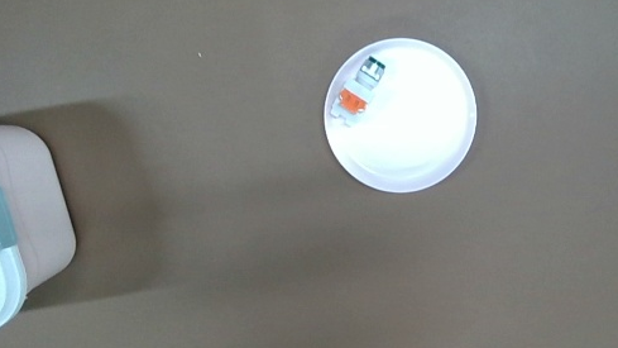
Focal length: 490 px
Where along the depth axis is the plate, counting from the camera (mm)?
607

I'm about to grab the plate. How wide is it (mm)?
184

